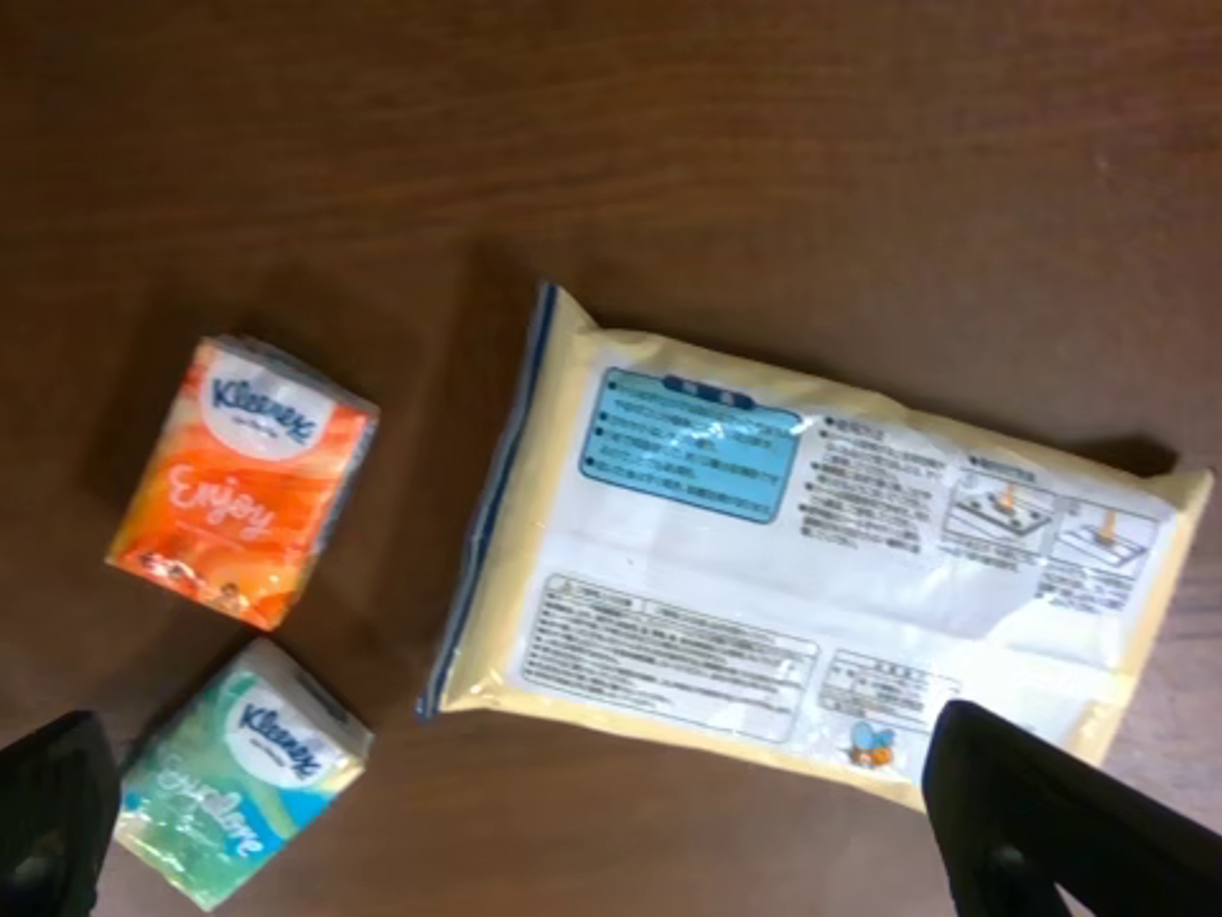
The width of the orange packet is 5.3 cm.
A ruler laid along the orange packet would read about 7.6 cm.
